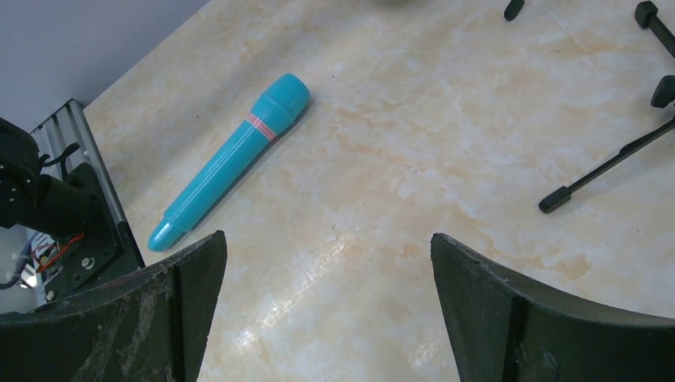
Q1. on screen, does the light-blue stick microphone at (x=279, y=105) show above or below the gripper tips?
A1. above

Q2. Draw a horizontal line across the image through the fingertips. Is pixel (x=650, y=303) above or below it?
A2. below

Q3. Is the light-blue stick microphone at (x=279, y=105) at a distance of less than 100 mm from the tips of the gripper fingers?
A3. no

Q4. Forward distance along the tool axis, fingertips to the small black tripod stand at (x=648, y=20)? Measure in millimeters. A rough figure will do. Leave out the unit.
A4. 217

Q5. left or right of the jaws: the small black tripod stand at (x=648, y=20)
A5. right

